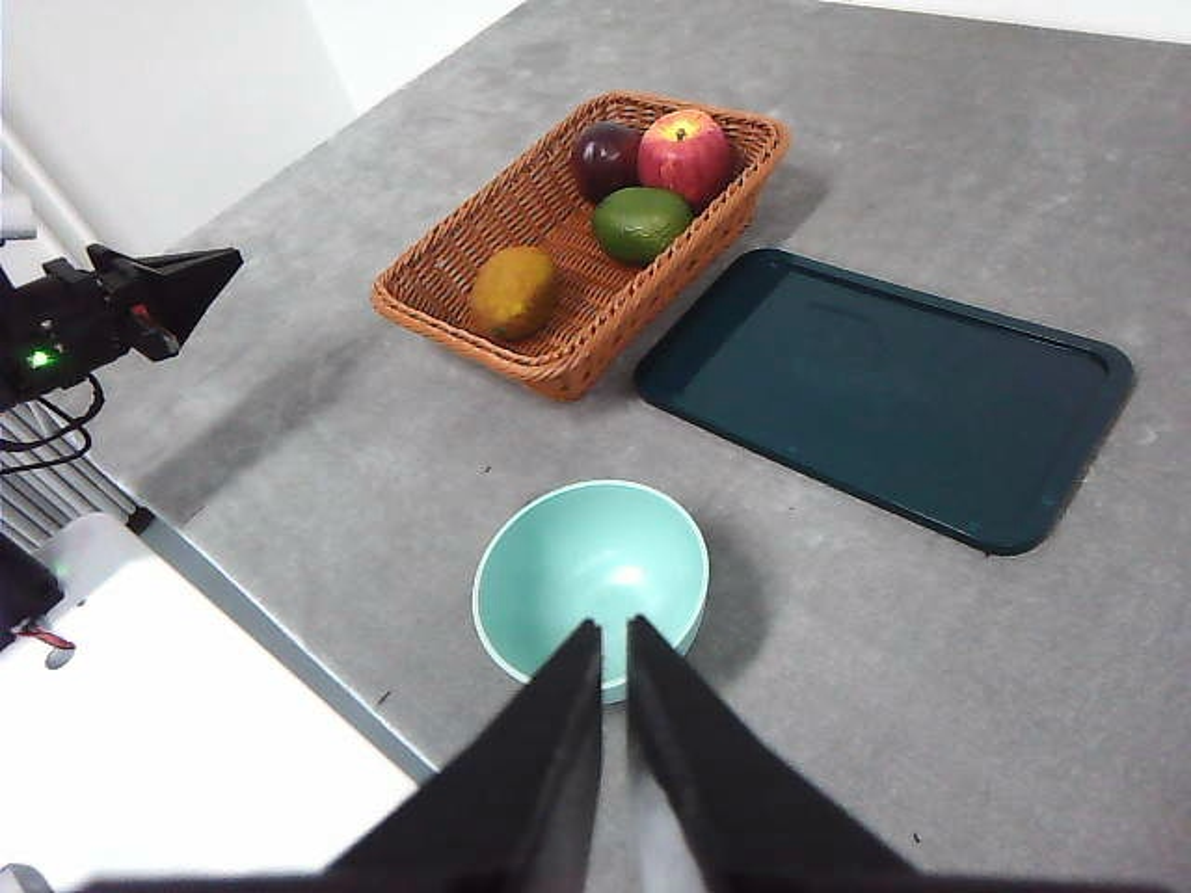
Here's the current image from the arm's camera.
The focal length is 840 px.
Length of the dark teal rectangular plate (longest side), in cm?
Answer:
Maybe 26.9 centimeters.
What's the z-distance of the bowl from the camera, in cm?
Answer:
46.5 centimeters, roughly.
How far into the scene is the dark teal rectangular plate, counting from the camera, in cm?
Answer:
Maybe 51.3 centimeters.
